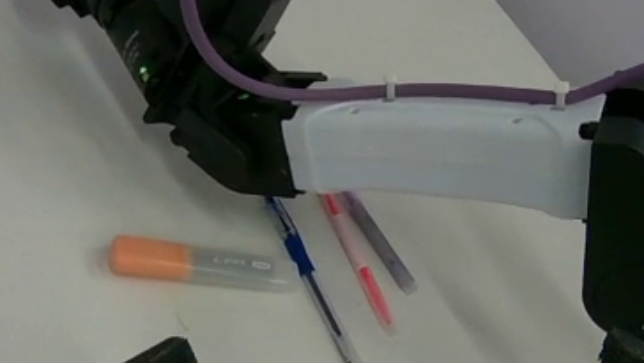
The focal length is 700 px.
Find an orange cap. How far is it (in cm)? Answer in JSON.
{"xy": [135, 255], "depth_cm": 40.8}
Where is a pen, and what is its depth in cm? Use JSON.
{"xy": [276, 216], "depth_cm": 49.3}
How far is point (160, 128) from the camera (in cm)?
49.2
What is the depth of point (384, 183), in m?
0.408
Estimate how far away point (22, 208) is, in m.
0.405
